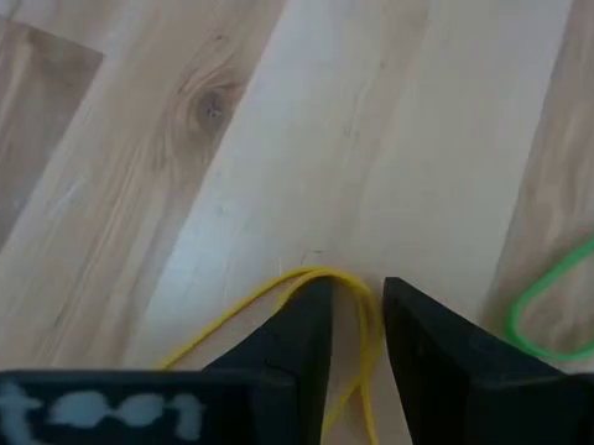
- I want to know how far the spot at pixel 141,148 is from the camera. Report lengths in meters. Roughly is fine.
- Approximately 0.12 m.
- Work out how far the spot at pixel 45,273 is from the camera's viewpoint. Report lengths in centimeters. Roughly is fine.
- Approximately 11 cm.
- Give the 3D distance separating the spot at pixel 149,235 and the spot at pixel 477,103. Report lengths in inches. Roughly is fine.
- Approximately 4 in.
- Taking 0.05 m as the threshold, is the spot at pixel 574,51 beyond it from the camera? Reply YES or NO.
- YES.
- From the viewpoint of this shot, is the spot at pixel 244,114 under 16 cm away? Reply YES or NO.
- YES.
